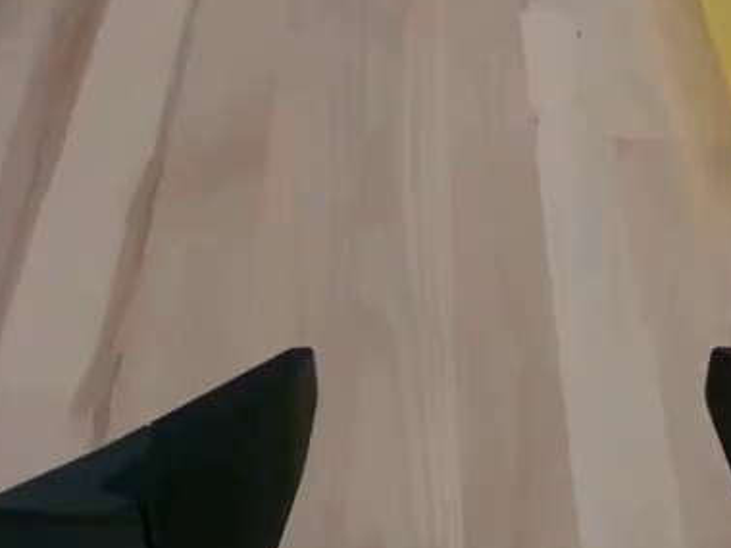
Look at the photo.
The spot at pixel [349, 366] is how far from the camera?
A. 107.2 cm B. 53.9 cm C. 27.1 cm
C
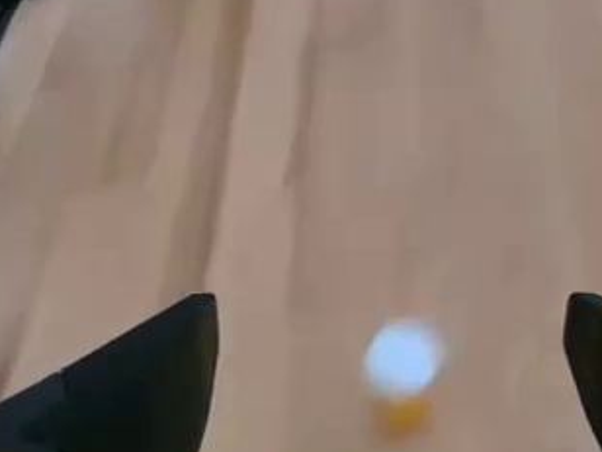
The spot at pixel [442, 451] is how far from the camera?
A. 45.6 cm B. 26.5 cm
B
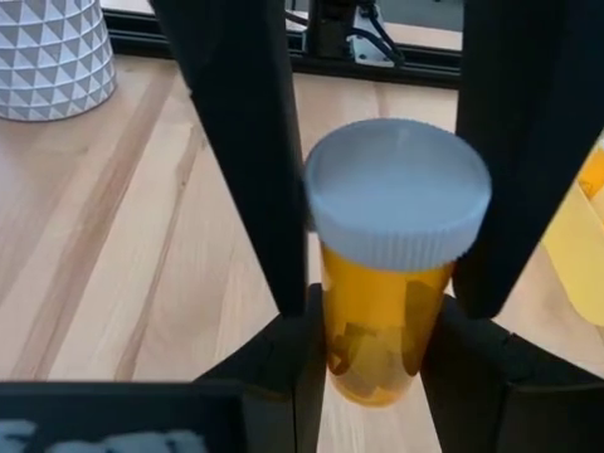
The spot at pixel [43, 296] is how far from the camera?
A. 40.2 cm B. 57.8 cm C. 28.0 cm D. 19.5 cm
C
